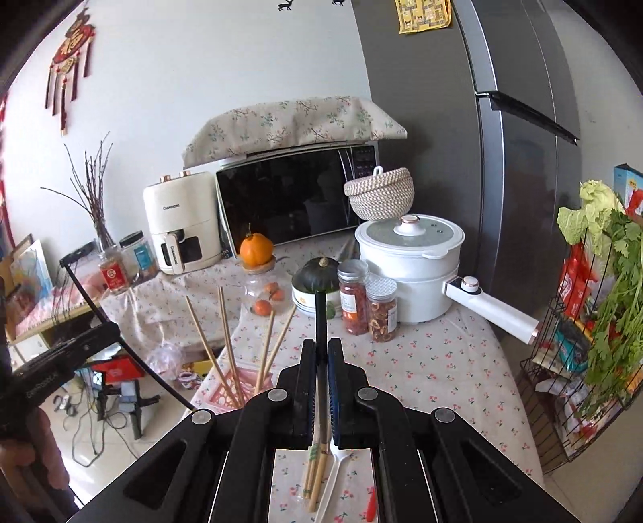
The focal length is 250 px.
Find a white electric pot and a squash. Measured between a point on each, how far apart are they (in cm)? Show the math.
White electric pot: pixel (414, 249), depth ≈ 40.8 cm
Squash: pixel (255, 251), depth ≈ 53.5 cm
Difference across the image ≈ 30.8 cm
Depth difference = 53.5 − 40.8 = 12.7 cm
Total distance = √(difference across the image² + depth difference²) = √(30.8² + 12.7²) = 33.3 cm
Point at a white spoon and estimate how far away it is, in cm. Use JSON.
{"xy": [338, 454], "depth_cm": 28.4}
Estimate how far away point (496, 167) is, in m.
0.43
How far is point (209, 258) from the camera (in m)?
0.69
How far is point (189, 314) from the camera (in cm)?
69.2
